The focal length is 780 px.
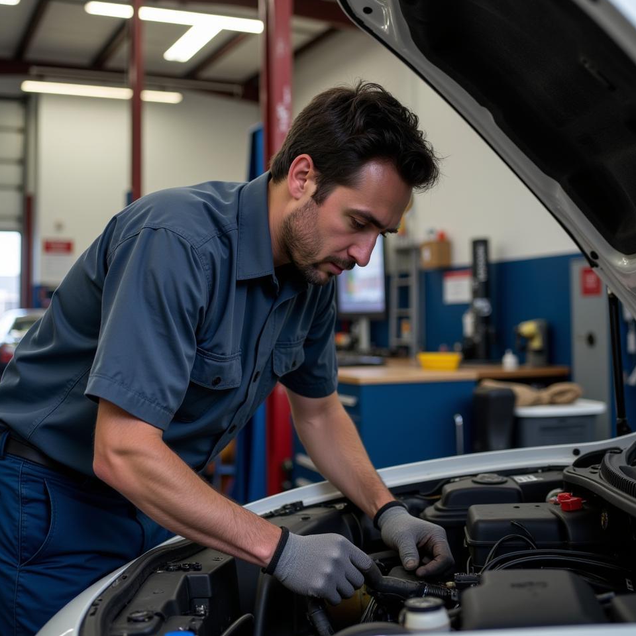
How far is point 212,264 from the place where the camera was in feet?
4.29

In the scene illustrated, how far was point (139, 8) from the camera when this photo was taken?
6341 mm

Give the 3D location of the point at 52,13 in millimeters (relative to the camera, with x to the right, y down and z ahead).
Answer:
(-3153, -3617, 9175)

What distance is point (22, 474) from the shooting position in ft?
4.64

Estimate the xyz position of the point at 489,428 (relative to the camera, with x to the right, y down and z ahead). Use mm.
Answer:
(754, 486, 3408)

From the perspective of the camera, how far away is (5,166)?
12.0m

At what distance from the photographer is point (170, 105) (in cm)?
1154

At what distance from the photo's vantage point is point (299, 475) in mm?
3876

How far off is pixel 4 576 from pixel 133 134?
6020 millimetres

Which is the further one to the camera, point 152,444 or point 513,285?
point 513,285

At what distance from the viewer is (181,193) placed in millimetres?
1355

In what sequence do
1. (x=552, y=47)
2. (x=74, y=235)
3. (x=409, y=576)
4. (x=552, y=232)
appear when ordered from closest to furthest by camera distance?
(x=552, y=47) < (x=409, y=576) < (x=552, y=232) < (x=74, y=235)

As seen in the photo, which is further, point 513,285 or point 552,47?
point 513,285

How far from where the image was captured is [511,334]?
5.47 metres

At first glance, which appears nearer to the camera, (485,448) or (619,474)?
(619,474)

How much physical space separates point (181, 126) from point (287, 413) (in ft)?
28.8

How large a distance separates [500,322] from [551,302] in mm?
588

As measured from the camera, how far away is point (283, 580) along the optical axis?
44.9 inches

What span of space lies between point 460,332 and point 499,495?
466cm

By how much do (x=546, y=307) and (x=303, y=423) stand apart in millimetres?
3633

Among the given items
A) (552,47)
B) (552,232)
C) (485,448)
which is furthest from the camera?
(552,232)

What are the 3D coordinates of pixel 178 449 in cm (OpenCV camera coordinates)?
(-26, 25, 146)

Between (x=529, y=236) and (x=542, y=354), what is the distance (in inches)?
38.6
